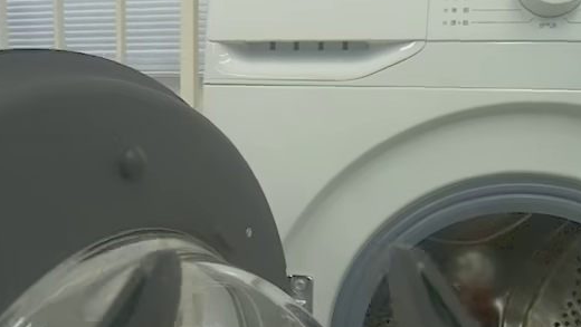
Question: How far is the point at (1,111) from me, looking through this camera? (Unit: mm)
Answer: Approximately 195 millimeters.

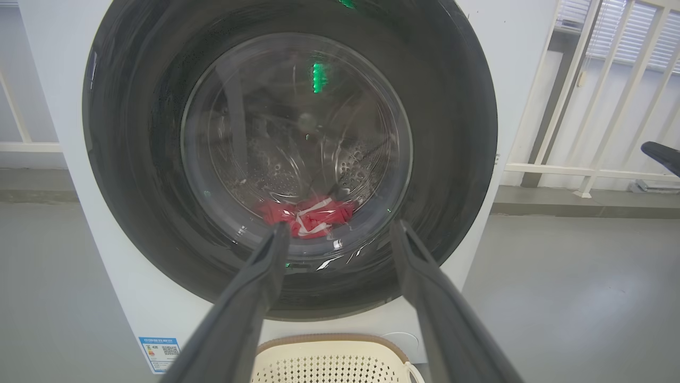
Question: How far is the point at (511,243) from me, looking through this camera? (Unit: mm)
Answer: Approximately 1109 millimeters.

